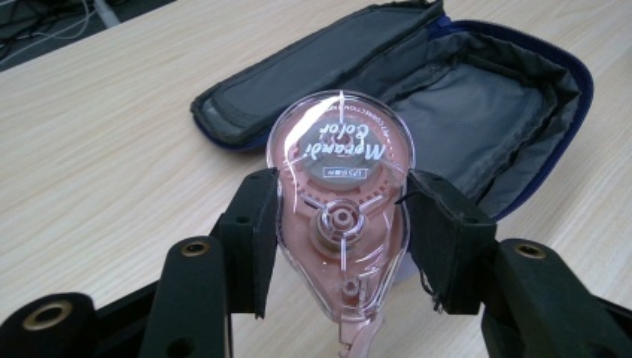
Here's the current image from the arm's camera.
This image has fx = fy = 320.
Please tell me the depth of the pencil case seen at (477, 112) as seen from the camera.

Around 24.7 centimeters.

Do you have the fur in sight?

No.

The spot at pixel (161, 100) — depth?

Around 29.4 centimeters.

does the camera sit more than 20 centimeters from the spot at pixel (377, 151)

No.

